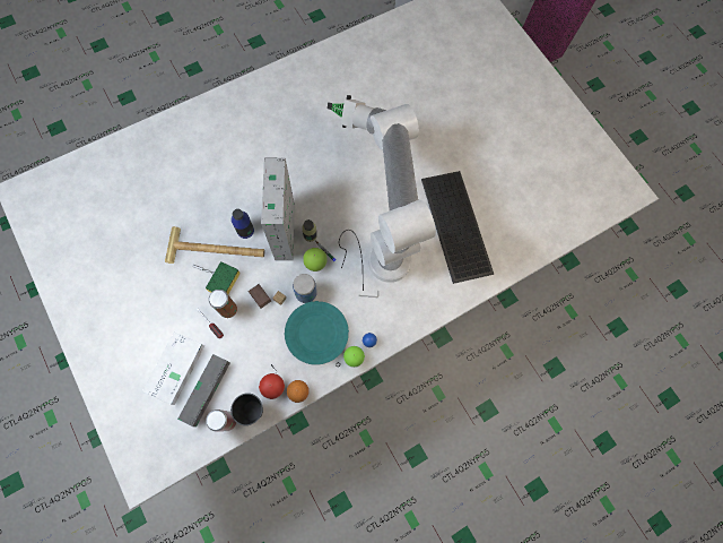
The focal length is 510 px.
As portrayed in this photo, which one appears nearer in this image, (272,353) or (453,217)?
(272,353)

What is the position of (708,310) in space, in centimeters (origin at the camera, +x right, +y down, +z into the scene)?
(155.6, 17.5, 228.6)

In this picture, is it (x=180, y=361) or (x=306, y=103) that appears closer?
(x=180, y=361)

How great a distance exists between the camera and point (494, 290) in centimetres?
155.4

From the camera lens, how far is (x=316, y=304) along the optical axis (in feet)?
4.929

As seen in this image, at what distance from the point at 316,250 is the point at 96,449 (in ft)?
4.244

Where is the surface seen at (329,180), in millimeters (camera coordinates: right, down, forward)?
(-103, -292, 1639)

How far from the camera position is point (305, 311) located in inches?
58.98

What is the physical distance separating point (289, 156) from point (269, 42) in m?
1.268

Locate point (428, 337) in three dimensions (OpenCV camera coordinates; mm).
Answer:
(289, 285, 2197)

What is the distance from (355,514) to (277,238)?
1.215 metres

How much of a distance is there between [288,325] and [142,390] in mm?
429

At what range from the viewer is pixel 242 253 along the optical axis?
1.534 metres

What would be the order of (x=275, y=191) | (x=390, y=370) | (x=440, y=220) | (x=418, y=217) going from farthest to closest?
(x=390, y=370), (x=440, y=220), (x=275, y=191), (x=418, y=217)

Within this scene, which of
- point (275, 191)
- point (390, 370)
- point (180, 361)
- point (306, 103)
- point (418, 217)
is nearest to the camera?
point (418, 217)

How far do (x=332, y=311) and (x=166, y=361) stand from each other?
0.482 meters

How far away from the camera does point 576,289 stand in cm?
229.0

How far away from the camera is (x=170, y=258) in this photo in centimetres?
151.4

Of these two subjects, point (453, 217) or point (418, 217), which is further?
point (453, 217)

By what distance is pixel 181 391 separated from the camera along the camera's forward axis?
142.6cm

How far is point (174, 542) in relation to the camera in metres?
1.927

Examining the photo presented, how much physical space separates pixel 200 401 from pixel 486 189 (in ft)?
3.532

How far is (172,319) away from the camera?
4.877 ft
